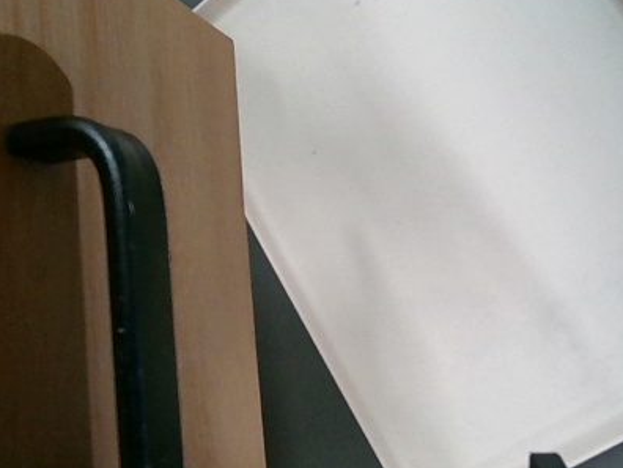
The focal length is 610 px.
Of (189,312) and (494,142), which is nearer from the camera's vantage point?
(189,312)

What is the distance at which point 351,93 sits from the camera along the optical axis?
0.40 metres

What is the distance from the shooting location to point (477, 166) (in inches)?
14.29

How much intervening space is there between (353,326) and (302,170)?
0.11 meters

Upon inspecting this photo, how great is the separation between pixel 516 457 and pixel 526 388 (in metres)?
0.04

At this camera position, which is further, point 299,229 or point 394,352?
point 299,229

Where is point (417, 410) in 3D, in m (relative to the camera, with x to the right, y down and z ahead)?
(0.066, 0.110, 0.369)

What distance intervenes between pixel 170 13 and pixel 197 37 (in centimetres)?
1.5

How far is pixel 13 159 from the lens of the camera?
15.1 centimetres

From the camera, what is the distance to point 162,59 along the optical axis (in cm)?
21.7

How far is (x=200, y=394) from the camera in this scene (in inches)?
7.90

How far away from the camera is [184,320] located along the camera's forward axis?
201 mm

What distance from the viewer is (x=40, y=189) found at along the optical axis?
15.7 centimetres

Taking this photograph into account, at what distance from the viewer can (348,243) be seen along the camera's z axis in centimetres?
39.5

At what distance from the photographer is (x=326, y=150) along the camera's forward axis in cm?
40.6

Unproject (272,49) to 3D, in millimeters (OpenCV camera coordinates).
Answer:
(-25, -126, 426)

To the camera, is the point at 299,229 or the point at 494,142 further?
the point at 299,229

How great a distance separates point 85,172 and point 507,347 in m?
0.26

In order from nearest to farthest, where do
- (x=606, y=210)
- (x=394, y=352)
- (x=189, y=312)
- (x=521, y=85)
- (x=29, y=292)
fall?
(x=29, y=292) < (x=189, y=312) < (x=606, y=210) < (x=521, y=85) < (x=394, y=352)

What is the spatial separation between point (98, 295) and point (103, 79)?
0.216 ft

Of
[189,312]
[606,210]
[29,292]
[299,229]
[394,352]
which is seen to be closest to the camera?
[29,292]

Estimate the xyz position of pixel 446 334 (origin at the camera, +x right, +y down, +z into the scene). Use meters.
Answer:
(0.083, 0.062, 0.365)

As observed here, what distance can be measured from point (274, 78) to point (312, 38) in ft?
0.12
